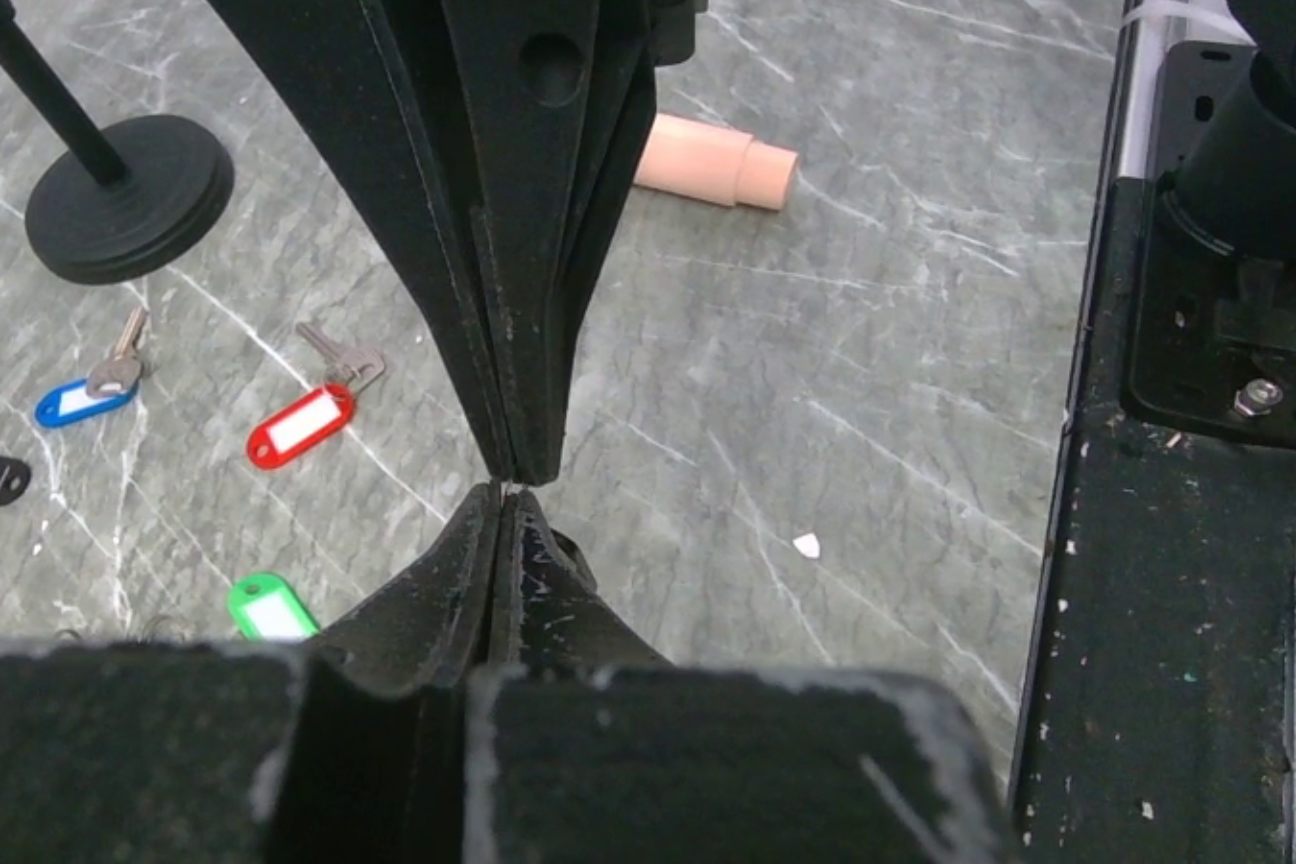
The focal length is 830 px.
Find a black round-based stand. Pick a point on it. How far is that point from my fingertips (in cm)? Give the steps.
Where the fingertips would meet: pixel (507, 505), depth ≈ 14.9 cm
Black round-based stand: pixel (110, 231), depth ≈ 41.2 cm
Ahead = object depth - fingertip depth = 41.2 - 14.9 = 26.3 cm
Right of the fingertips ≈ -20.9 cm
Down from the fingertips ≈ -10.6 cm
Total distance = sqrt(ahead^2 + right^2 + down^2) = sqrt(26.3^2 + (-20.9)^2 + (-10.6)^2) = 35.2 cm
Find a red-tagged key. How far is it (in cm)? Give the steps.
Location: (287, 436)
Opposite edges: (250, 459), (350, 394)
Size in pixels = sqrt((350 - 250)^2 + (459 - 394)^2) = 119 px
Physical size ≈ 4.9 cm
Distance = focal length * physical size / size in pixels = 830 * 4.9 / 119 = 34.2 cm
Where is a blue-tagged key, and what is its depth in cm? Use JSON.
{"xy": [66, 404], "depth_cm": 37.5}
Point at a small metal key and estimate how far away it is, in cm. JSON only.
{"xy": [116, 375], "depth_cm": 37.4}
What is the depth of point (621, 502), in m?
0.309
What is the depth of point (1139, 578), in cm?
26.3
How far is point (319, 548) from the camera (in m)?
0.320
